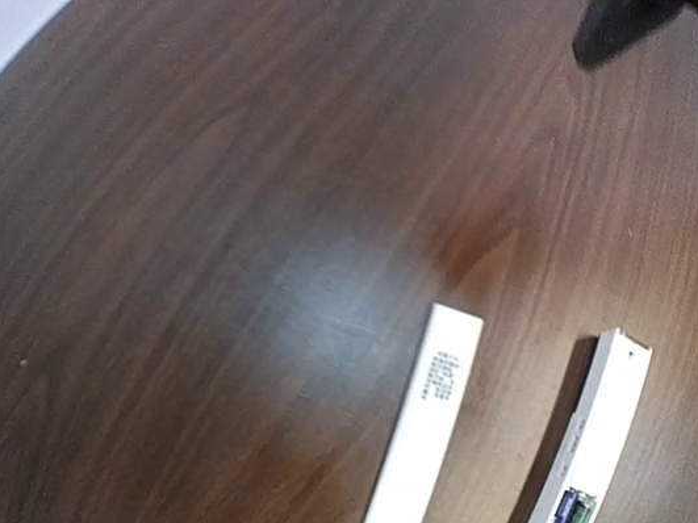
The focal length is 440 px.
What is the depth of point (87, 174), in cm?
24.4
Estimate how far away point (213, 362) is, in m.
0.23
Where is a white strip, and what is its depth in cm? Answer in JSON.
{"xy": [410, 468], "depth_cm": 22.1}
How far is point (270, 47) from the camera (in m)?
0.27
